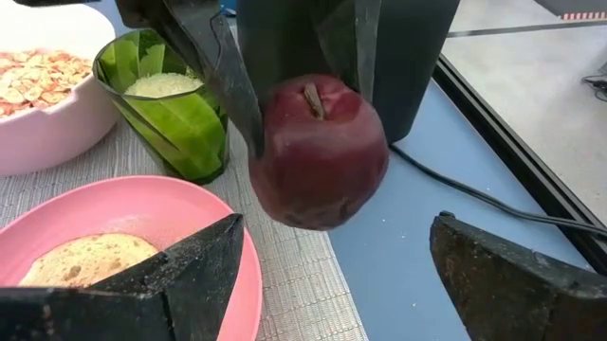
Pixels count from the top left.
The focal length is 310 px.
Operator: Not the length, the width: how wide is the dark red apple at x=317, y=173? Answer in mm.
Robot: 53mm
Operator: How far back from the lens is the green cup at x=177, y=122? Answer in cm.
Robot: Somewhere near 20.7cm.
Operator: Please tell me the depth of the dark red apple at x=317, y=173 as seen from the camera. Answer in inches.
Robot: The dark red apple at x=317, y=173 sits about 4.7in away.
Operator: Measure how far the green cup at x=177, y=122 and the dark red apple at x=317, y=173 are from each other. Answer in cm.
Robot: Close to 13.2cm.
